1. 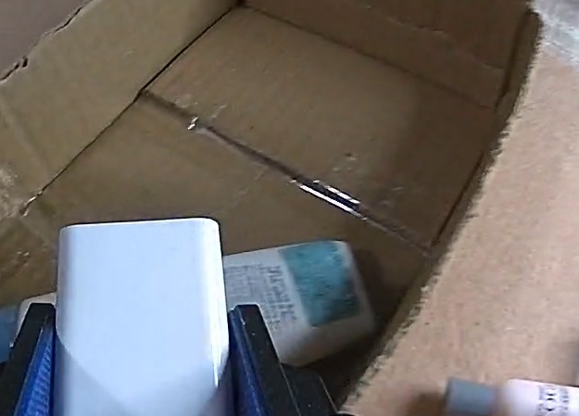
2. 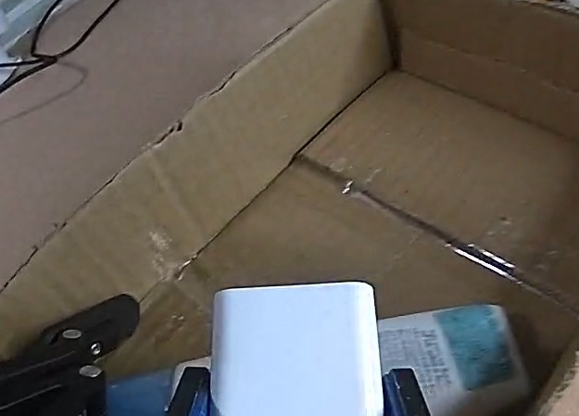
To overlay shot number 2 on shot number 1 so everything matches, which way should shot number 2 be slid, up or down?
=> Up.
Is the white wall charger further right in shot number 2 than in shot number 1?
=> Yes.
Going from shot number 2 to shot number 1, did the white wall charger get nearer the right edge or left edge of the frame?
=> Left edge.
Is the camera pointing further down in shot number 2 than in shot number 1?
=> No.
